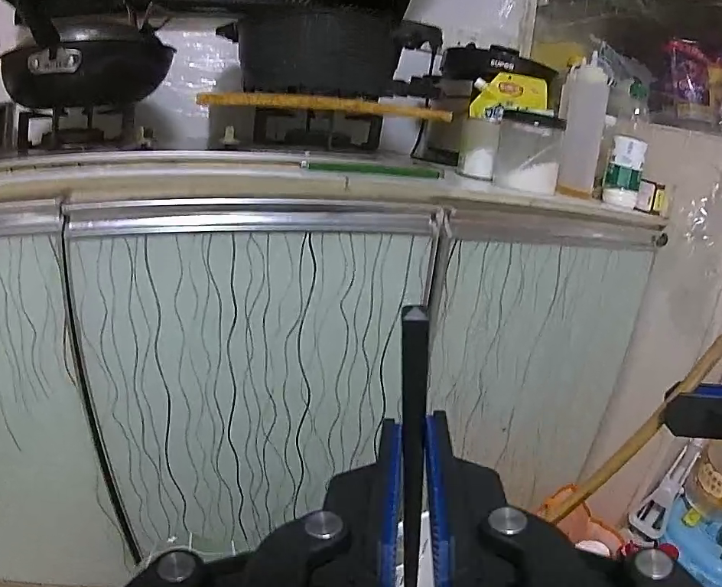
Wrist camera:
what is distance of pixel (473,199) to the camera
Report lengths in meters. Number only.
0.575
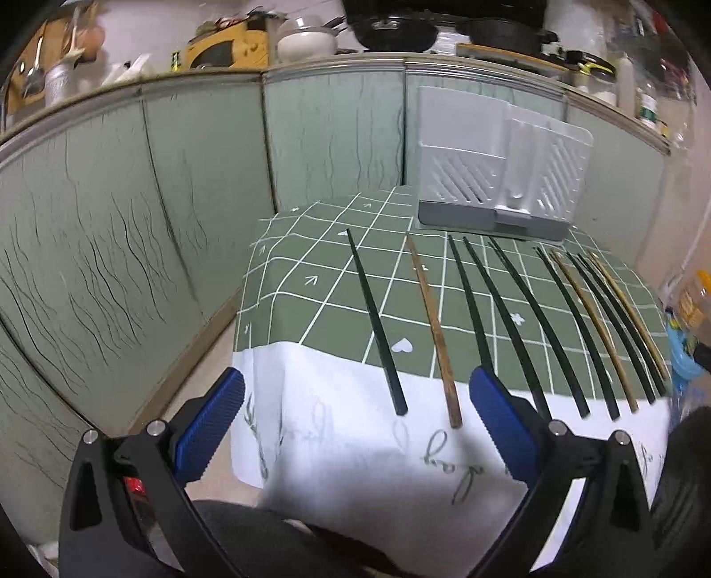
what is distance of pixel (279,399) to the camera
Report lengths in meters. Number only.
0.180
